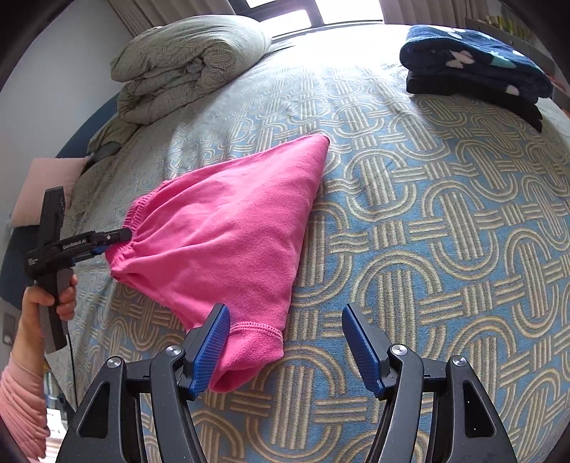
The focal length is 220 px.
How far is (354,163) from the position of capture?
0.636 feet

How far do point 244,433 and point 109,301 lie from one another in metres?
0.281

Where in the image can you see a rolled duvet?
(188, 67)

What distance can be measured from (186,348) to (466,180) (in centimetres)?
23.1

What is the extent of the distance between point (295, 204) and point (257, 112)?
0.280m

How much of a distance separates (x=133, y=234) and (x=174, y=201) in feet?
0.293

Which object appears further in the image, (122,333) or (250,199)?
(122,333)

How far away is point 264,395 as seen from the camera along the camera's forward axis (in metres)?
0.128

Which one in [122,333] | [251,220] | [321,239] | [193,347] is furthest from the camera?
[122,333]

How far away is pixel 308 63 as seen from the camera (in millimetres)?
414

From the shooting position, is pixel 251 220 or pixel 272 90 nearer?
pixel 251 220

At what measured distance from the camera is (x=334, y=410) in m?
0.110

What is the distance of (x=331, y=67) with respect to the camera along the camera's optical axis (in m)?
0.346

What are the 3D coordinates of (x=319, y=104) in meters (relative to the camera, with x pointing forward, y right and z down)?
(0.271, 0.050, -0.216)

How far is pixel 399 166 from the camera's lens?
0.172m

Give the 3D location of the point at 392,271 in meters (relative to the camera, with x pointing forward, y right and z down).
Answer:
(0.139, 0.073, 0.015)

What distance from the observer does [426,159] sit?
163 millimetres

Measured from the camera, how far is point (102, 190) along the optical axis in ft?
1.799
